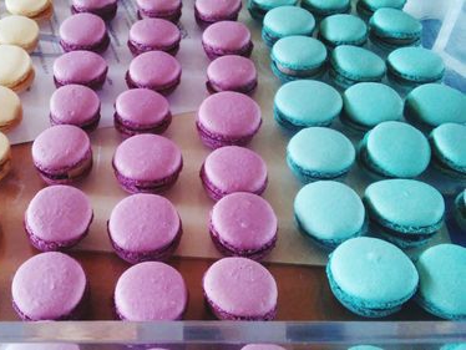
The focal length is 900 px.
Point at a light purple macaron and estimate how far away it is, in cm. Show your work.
Location: (49, 288)
Edge pixels: (13, 303), (84, 273)
Size in the image = sqrt((84 - 13)^2 + (303 - 273)^2) = 77 px
Real size: about 4.1 cm
Distance = focal length * real size / size in the image = 900 * 4.1 / 77 = 47.9 cm
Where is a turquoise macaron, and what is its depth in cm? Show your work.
Location: (371, 277)
Edge pixels: (328, 260), (414, 292)
Size in the image = sqrt((414 - 328)^2 + (292 - 260)^2) = 92 px
Real size: about 4.9 cm
Distance = focal length * real size / size in the image = 900 * 4.9 / 92 = 47.9 cm
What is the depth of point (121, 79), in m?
0.623
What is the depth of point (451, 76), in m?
0.625
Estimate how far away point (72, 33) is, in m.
0.632
